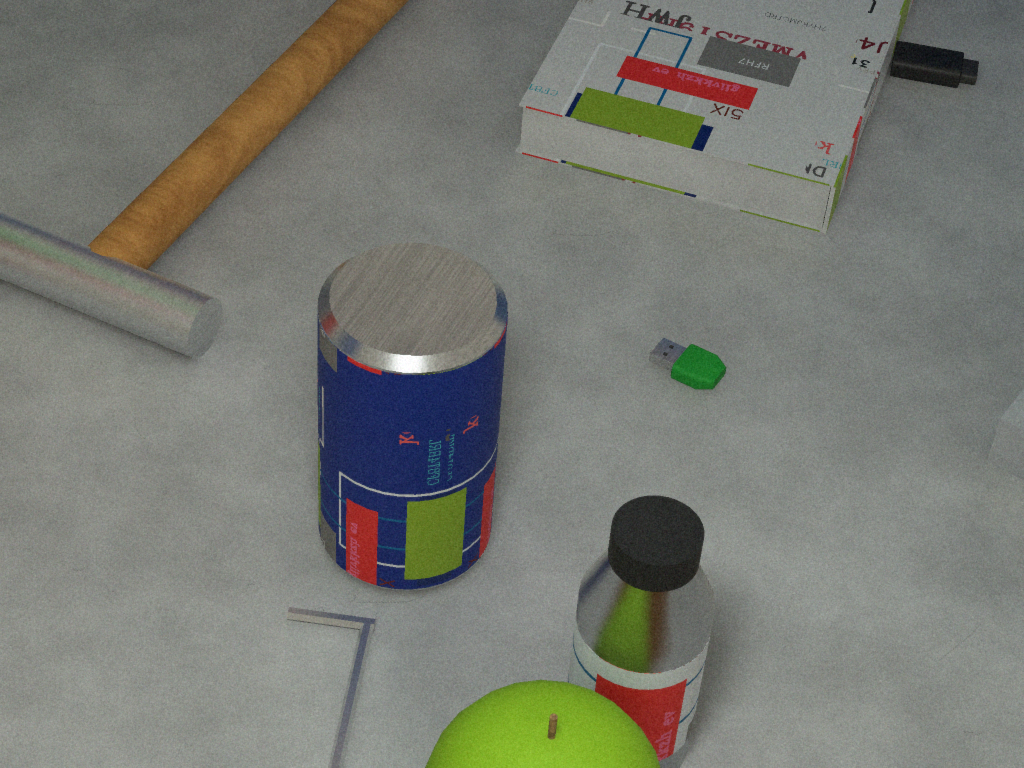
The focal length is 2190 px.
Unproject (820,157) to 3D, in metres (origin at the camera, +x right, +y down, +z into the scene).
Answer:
(0.138, -0.101, 0.975)

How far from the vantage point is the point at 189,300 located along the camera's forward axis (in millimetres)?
887

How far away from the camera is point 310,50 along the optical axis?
3.327 feet

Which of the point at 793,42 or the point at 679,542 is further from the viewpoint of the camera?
the point at 793,42

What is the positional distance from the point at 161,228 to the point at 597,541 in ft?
0.78

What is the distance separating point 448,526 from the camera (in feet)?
2.61

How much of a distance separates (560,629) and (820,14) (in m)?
0.39

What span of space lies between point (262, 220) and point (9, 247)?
115 millimetres

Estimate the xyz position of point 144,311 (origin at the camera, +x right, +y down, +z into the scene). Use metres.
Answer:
(-0.149, -0.029, 0.889)

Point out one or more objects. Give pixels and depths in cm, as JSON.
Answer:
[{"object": "plug", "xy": [932, 65], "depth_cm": 106.0}, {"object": "USB stick", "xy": [689, 364], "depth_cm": 90.4}]

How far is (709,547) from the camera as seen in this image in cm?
84.4

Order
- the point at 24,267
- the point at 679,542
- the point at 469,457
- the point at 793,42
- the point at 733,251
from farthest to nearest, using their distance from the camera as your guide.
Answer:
the point at 793,42
the point at 733,251
the point at 24,267
the point at 469,457
the point at 679,542

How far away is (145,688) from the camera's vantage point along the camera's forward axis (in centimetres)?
78.1

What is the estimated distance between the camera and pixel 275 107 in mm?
988

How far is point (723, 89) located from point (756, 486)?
8.84 inches

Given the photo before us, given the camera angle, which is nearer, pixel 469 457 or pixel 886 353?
pixel 469 457

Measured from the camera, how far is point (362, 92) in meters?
1.03

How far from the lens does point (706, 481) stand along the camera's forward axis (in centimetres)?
86.9
